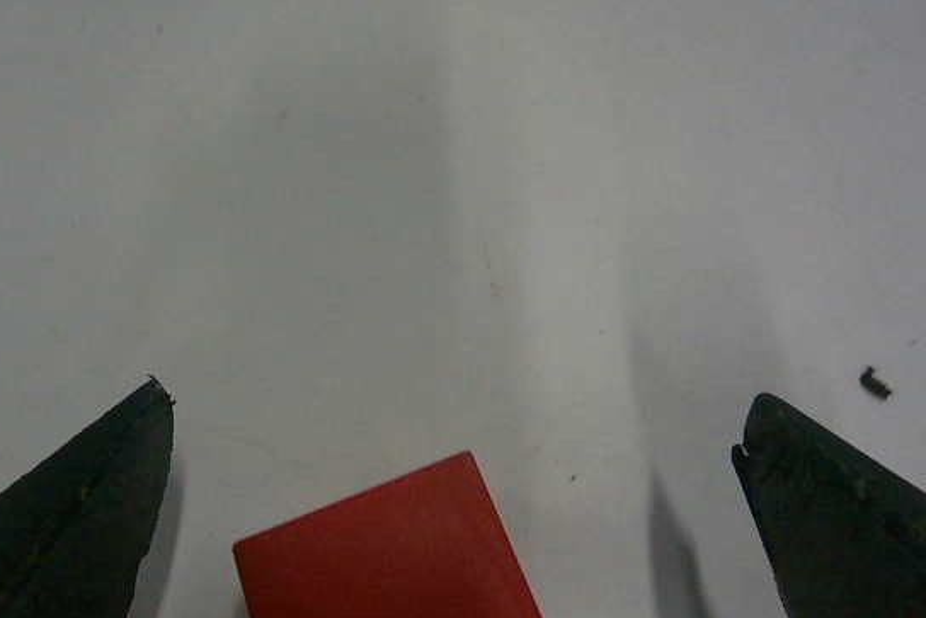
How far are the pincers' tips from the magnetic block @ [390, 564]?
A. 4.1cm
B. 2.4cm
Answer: B
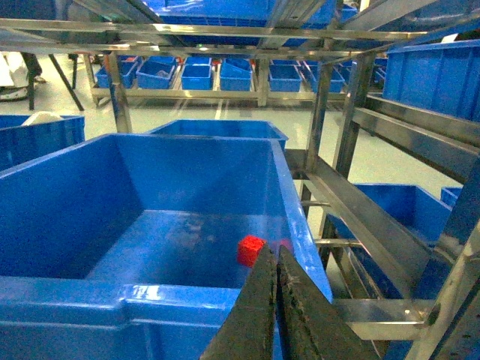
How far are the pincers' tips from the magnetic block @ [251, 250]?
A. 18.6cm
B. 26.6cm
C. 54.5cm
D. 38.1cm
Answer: D
